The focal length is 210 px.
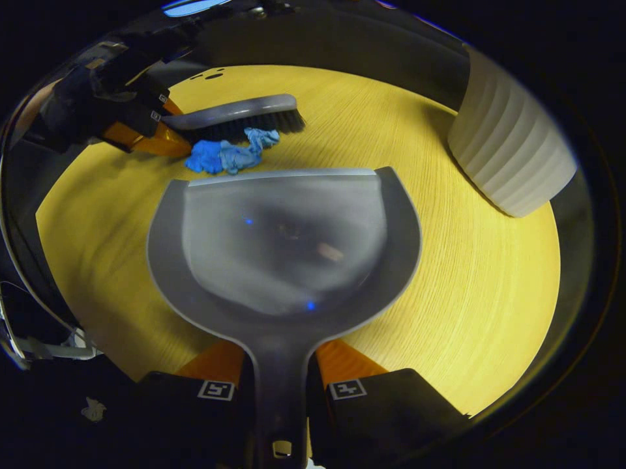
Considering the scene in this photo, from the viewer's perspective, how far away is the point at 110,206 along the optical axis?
17.2 cm

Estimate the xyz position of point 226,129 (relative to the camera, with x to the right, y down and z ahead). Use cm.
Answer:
(-9.3, -13.8, 19.6)

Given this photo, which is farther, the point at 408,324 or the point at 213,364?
the point at 408,324

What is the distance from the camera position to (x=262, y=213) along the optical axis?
16.4cm

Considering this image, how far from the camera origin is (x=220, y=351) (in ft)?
0.298

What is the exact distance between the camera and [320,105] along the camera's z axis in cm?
26.1

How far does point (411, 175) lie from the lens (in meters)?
0.209

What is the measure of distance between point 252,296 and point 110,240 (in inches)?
7.61

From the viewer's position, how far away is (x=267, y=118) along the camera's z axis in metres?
0.200

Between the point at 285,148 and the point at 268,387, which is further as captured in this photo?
the point at 285,148

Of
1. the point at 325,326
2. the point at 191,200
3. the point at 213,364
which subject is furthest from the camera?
the point at 191,200

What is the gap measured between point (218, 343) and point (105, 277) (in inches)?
6.86

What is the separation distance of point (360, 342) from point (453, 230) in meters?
0.154

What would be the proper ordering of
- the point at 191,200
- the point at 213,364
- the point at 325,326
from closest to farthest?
the point at 213,364
the point at 325,326
the point at 191,200

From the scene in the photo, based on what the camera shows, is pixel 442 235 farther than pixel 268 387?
Yes

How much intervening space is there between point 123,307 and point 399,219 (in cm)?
27.0

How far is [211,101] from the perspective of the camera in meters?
0.270

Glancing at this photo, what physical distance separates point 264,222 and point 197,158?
0.123 metres

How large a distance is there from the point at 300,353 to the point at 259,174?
0.161m

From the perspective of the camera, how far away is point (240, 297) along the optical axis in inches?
5.47

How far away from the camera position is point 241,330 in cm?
11.2

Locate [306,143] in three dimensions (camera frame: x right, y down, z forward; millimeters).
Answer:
(-4, -119, 220)

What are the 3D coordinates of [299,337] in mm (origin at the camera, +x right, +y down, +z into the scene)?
(-6, 69, 110)
